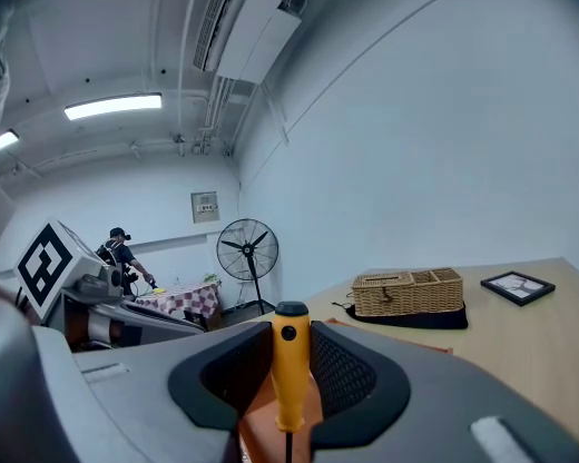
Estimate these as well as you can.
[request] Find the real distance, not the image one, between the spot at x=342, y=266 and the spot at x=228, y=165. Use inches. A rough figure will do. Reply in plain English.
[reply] The distance separating the spot at x=342, y=266 and the spot at x=228, y=165 is roughly 117 in.
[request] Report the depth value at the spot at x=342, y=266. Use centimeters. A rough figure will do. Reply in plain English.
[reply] Seen from the camera, the spot at x=342, y=266 lies at a depth of 122 cm.
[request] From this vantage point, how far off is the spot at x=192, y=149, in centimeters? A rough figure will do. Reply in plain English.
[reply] The z-distance from the camera to the spot at x=192, y=149 is 272 cm.
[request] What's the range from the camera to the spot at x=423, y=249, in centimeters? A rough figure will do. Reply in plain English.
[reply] In camera coordinates, the spot at x=423, y=249 has a depth of 71 cm.
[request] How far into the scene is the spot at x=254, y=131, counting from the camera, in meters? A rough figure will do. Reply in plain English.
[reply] From the lens, the spot at x=254, y=131 is about 2.27 m away.
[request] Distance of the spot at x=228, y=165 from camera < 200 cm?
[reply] Nope.
